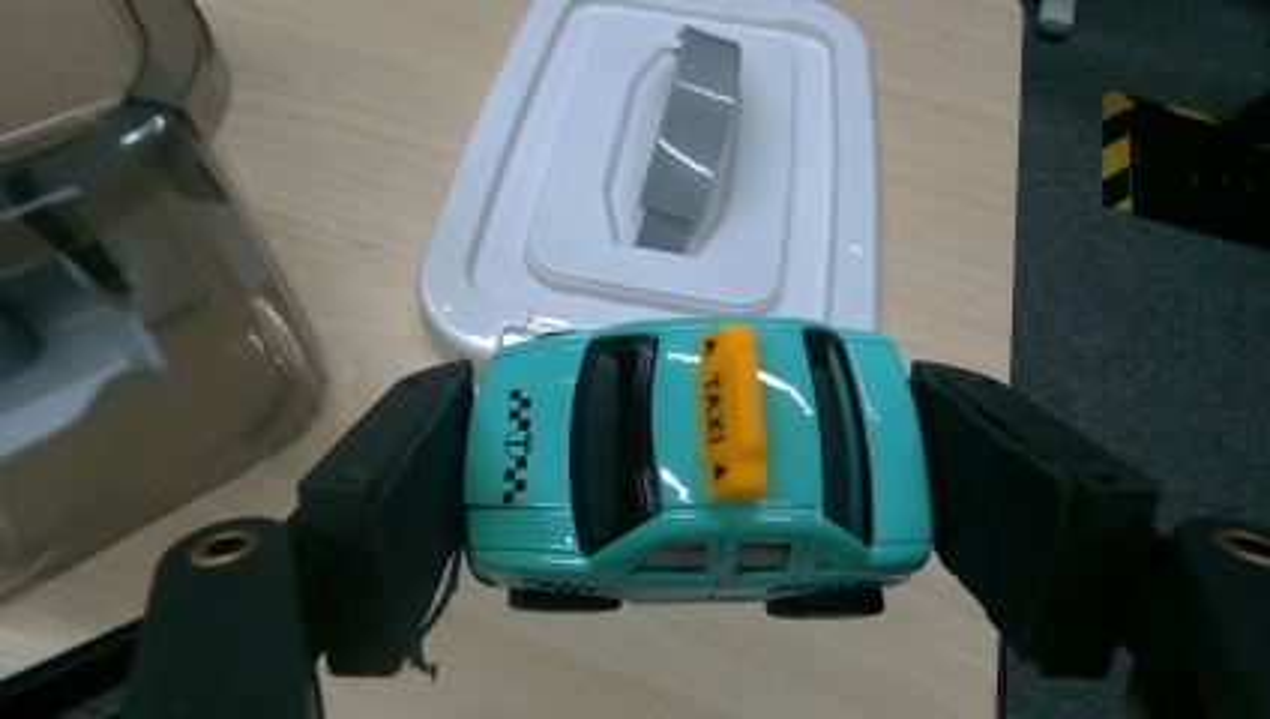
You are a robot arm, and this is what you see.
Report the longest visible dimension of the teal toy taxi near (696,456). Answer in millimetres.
At its longest, the teal toy taxi near (696,456) measures roughly 59 millimetres.
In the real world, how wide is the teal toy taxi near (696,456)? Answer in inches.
The teal toy taxi near (696,456) measures 1.4 inches across.
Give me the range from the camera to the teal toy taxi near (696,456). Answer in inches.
The teal toy taxi near (696,456) lies at roughly 3.0 inches from the camera.
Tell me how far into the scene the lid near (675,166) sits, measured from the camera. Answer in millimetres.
The range from the camera to the lid near (675,166) is 239 millimetres.
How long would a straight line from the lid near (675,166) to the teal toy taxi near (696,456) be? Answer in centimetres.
The lid near (675,166) and the teal toy taxi near (696,456) are 18.2 centimetres apart.
